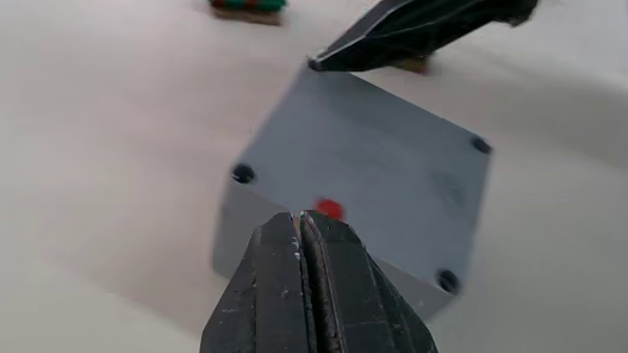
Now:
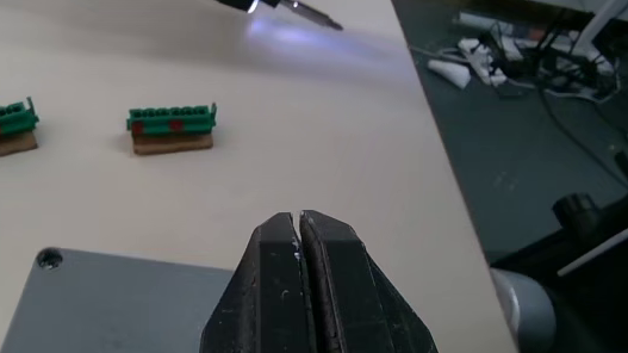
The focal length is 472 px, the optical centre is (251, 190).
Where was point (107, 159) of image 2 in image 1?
hidden
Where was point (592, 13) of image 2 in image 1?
out of view
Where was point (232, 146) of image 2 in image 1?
[449, 84]
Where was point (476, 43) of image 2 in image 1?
out of view
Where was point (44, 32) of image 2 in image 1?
out of view
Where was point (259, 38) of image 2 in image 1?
hidden
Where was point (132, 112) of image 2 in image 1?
hidden
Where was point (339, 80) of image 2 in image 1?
[568, 65]
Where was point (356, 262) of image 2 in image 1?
on the gripper
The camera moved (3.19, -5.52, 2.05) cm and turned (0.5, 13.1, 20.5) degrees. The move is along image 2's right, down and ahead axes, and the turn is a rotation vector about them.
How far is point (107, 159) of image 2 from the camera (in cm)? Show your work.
Same point in image 1: hidden, so can't triangulate
Depth ≈ 23.2 cm
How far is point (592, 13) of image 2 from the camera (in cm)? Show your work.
Same point in image 1: out of view, so can't triangulate
Depth ≈ 157.9 cm
